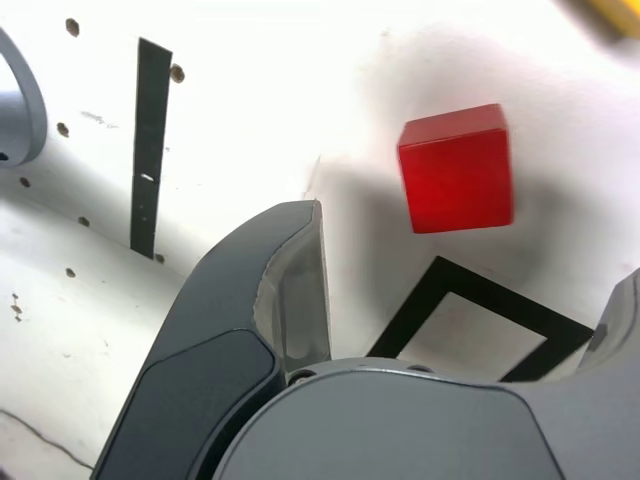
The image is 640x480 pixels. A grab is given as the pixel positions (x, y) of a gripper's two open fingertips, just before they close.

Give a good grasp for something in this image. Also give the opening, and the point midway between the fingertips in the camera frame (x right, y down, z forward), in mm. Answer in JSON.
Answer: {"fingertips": [[387, 172], [534, 146]], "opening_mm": 63, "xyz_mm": [62, -36, 173]}

